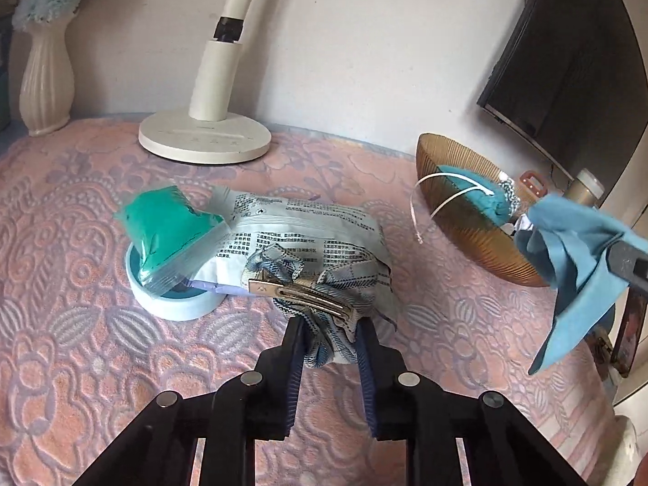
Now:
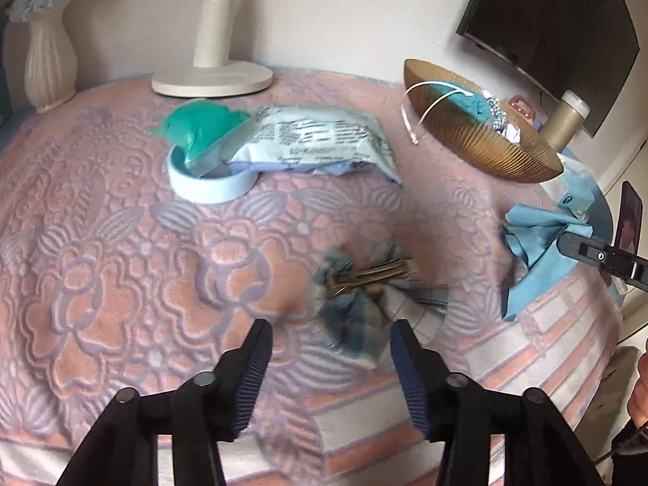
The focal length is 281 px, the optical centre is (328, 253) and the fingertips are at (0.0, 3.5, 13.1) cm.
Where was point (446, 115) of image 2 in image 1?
[460, 214]
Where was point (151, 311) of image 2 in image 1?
[102, 441]
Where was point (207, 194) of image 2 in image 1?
[166, 311]
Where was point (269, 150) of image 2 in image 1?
[240, 270]
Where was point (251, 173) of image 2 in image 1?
[218, 294]
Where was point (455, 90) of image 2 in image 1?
[474, 186]
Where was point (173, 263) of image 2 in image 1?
[125, 392]
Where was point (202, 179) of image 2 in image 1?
[158, 298]
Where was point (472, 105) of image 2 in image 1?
[491, 207]
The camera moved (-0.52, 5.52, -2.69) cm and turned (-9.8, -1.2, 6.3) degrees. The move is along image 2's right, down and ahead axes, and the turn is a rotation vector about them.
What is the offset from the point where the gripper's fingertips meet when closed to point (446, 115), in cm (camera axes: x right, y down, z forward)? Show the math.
In image 1: (460, 214)
Lens distortion: too large to triangulate
Depth by eye ≈ 24.6 cm
Right of the camera ≈ 12.2 cm
Down from the camera ≈ -14.2 cm
From the fingertips = (right, down, depth) - fingertips = (12.2, -14.2, 24.6) - (0.0, 3.5, 13.1) = (12.2, -17.7, 11.5) cm
Between the fingers? no
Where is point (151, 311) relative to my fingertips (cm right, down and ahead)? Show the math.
In image 1: (102, 441)
Lens distortion: too large to triangulate
Depth by eye ≈ 11.9 cm
Right of the camera ≈ -8.9 cm
Down from the camera ≈ 2.9 cm
From the fingertips = (right, down, depth) - fingertips = (-8.9, 2.9, 11.9) - (0.0, 3.5, 13.1) = (-8.9, -0.6, -1.2) cm
Between the fingers? no
